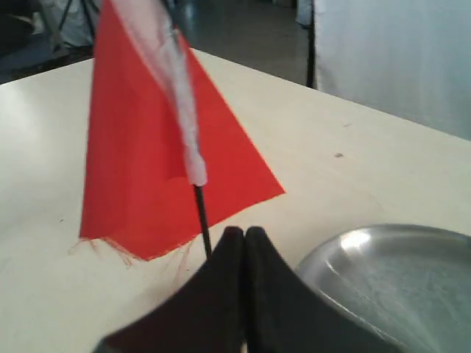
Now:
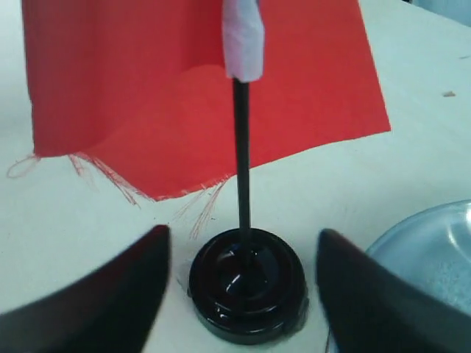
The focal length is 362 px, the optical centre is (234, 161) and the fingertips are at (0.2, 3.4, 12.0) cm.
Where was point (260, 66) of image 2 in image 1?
[205, 178]
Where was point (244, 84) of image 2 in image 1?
[198, 187]
